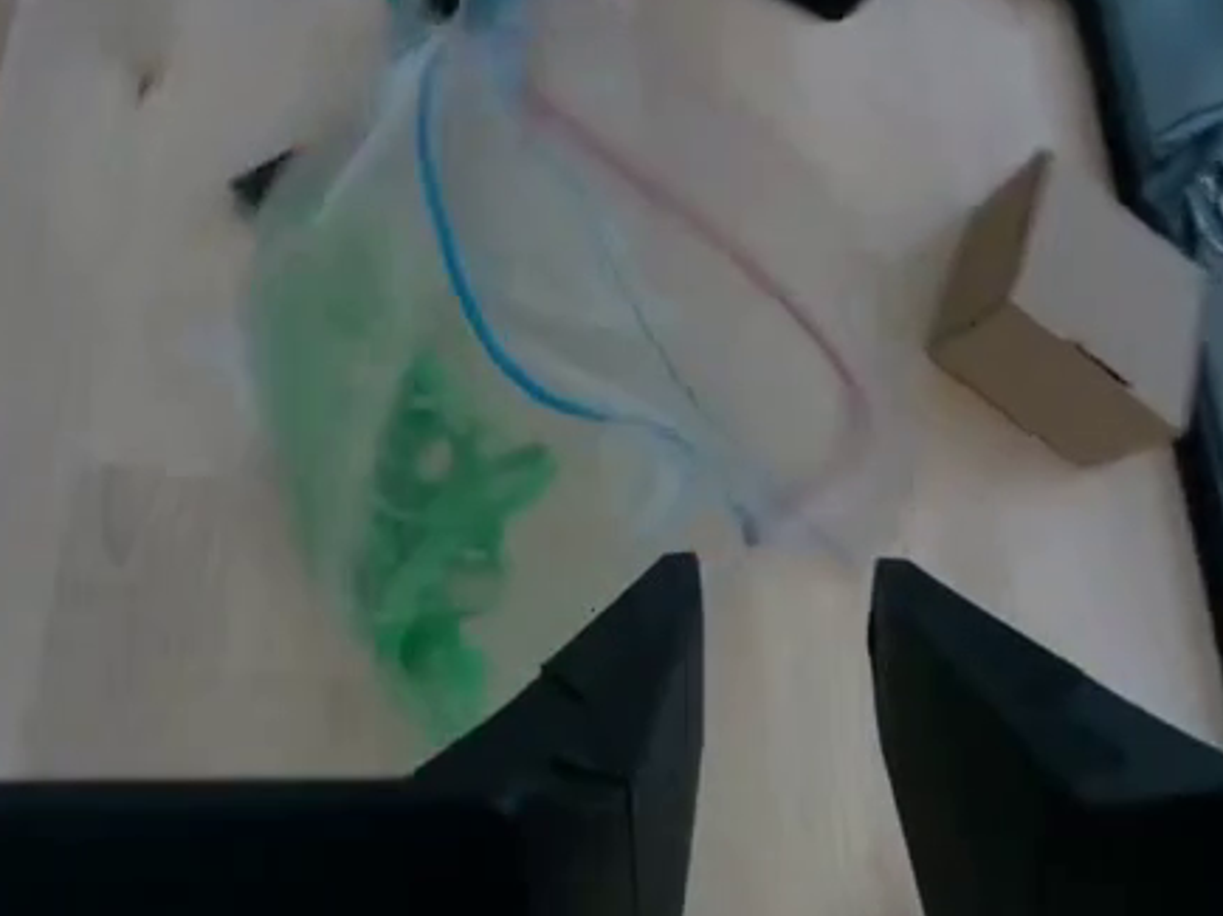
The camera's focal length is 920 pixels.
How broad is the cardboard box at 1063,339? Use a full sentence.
Measured across, the cardboard box at 1063,339 comes to 13 centimetres.

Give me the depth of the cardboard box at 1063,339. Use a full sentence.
Along the camera's viewing axis, the cardboard box at 1063,339 is 38 centimetres out.

